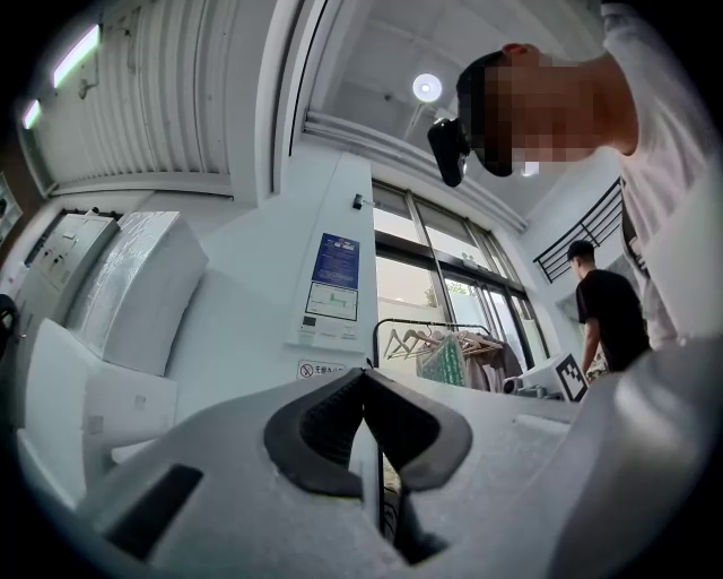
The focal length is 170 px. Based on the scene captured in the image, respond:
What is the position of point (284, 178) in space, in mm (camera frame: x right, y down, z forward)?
(-749, -1061, 1417)

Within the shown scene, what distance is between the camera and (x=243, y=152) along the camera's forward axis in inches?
34.75

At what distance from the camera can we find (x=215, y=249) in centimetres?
94.4

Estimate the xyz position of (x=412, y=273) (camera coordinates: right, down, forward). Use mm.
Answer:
(638, -171, 2048)

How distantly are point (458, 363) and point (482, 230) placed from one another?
520.9 centimetres

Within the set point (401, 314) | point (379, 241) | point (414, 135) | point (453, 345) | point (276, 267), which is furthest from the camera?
point (414, 135)

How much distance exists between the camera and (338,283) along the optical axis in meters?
1.10

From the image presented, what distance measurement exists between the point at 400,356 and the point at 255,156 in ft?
5.76

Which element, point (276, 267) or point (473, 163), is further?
point (473, 163)

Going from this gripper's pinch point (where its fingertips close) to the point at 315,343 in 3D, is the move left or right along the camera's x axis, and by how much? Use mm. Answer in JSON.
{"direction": "left", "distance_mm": 243}

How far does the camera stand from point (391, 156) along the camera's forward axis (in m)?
3.05

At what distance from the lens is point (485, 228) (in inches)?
173.63

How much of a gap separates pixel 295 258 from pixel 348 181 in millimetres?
1532

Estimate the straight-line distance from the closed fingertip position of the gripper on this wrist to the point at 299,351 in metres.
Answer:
0.85

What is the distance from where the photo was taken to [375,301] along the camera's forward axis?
1.13m

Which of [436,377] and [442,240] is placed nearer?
[436,377]

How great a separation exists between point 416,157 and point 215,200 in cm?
374.9

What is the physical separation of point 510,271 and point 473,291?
2473 millimetres

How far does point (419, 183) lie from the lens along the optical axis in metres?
3.51

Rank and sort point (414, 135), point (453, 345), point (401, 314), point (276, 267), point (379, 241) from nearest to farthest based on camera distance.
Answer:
point (453, 345) → point (276, 267) → point (401, 314) → point (379, 241) → point (414, 135)

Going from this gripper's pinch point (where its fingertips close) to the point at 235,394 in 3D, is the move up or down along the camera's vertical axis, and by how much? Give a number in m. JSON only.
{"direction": "down", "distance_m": 0.448}

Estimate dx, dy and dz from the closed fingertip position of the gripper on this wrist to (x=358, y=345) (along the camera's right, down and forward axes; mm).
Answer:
(-22, 273, 811)

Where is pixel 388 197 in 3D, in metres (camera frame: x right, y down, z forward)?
(0.552, -1.840, 3.246)

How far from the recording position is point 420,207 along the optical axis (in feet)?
11.79

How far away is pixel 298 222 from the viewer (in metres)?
1.33

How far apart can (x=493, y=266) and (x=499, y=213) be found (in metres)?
2.35

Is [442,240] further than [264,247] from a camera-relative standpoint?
Yes
